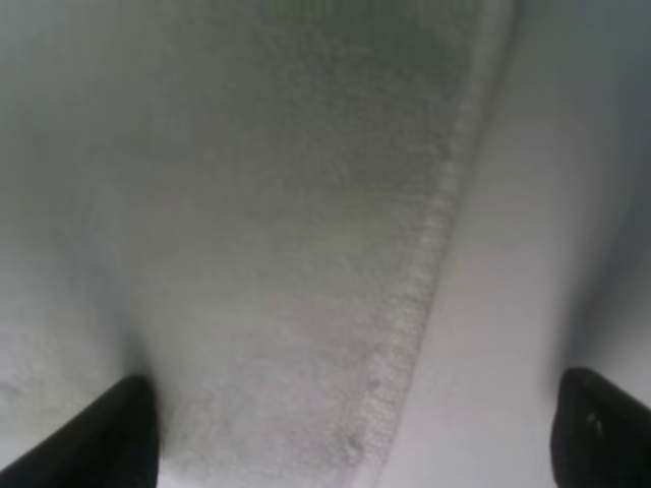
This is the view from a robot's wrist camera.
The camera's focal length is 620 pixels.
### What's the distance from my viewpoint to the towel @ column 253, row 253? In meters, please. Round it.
about 0.11 meters

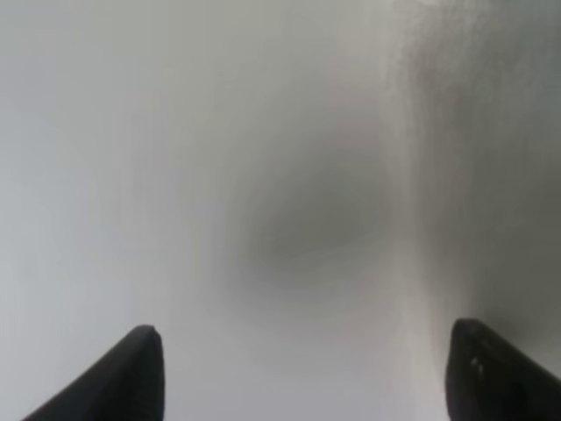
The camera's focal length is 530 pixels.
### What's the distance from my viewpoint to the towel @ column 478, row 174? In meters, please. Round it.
about 0.13 meters

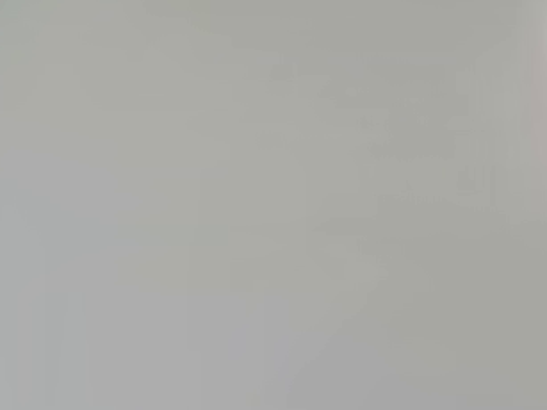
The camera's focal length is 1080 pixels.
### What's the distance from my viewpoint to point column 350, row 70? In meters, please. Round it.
about 0.56 meters

